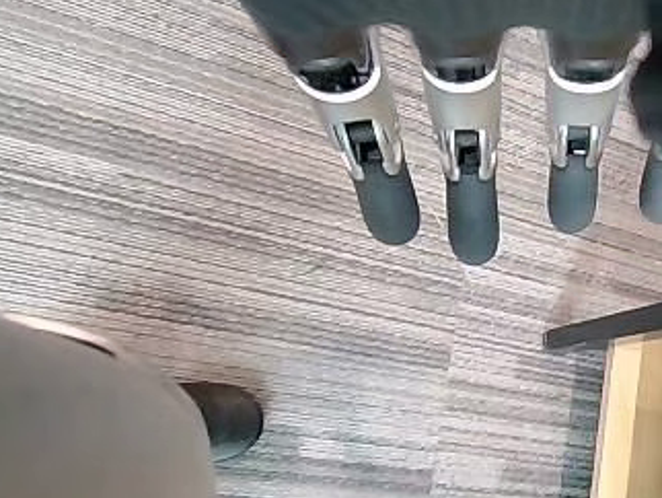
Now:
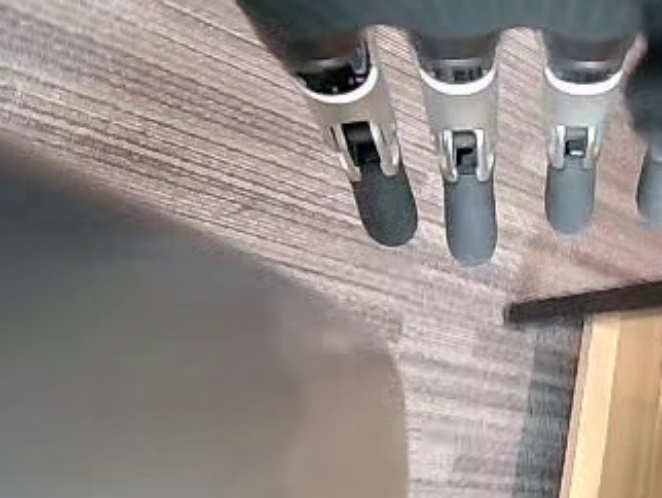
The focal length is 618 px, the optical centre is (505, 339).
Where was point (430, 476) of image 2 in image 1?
[480, 485]
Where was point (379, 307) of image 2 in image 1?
[430, 341]
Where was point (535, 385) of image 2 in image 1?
[577, 403]
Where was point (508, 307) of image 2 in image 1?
[546, 334]
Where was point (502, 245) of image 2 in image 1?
[541, 278]
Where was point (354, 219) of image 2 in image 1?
[406, 268]
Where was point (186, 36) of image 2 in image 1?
[267, 139]
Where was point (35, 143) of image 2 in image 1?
[163, 234]
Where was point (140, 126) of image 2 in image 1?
[237, 213]
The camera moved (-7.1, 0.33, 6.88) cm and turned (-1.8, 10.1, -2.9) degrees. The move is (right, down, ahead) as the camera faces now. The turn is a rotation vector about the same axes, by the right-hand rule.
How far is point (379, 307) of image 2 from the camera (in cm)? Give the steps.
Match in image 1: (430, 341)
Lens distortion: small
Without the rotation = (430, 341) rotated by (1.8, -10.1, 2.9) degrees = (316, 314)
Parallax in x = 316 - 379 = -63 px
Pixels from centre = 316 - 505 = -189 px
Depth = (focal length × move right - pixels from centre × move ahead) / parallax = (618 × (-7.1) - (-189) × 6.88) / (-63) = (-4387.8 - (-1300.32)) / (-63) = -3087.48 / (-63) = 49.0 cm
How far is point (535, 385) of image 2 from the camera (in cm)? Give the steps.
Match in image 1: (577, 403)
Lens distortion: small
Without the rotation = (577, 403) rotated by (1.8, -10.1, 2.9) degrees = (465, 384)
Parallax in x = 465 - 535 = -70 px
Pixels from centre = 465 - 505 = -40 px
Depth = (focal length × move right - pixels from centre × move ahead) / parallax = (618 × (-7.1) - (-40) × 6.88) / (-70) = (-4387.8 - (-275.2)) / (-70) = -4112.6 / (-70) = 58.8 cm
